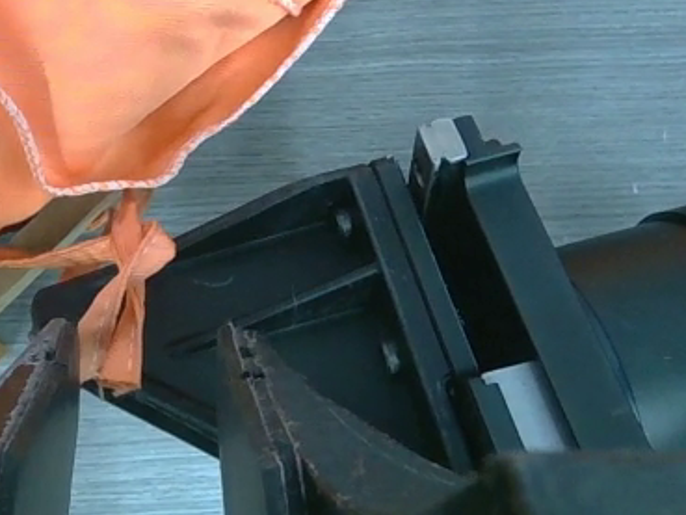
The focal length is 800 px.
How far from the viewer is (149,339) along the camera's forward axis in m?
0.169

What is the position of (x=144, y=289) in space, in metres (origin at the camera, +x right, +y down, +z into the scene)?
(-0.043, 0.007, 0.171)

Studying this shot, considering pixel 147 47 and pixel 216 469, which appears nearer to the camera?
pixel 147 47

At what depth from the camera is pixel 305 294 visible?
0.163 m

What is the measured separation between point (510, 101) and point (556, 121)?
20mm

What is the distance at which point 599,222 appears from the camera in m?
0.340

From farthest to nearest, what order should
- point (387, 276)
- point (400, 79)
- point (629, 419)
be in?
point (400, 79) → point (387, 276) → point (629, 419)

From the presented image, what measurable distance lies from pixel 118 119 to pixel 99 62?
0.014 metres

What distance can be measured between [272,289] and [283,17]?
61 millimetres

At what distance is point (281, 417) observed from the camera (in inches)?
3.92

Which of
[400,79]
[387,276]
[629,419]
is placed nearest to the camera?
[629,419]

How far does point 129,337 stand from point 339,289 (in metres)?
0.046

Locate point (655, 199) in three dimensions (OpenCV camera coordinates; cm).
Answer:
(11.9, -2.3, 34.4)

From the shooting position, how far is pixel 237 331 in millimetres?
140

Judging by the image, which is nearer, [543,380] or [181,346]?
[543,380]

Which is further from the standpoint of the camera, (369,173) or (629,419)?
(369,173)

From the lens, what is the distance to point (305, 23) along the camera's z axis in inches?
7.10

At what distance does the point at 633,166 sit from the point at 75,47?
0.248 metres

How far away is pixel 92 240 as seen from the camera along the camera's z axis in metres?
0.182

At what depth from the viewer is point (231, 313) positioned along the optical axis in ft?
0.557

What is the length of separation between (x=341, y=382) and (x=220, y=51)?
3.07 inches

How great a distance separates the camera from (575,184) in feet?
1.101

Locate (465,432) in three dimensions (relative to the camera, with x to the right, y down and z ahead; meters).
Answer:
(0.020, 0.030, 0.144)
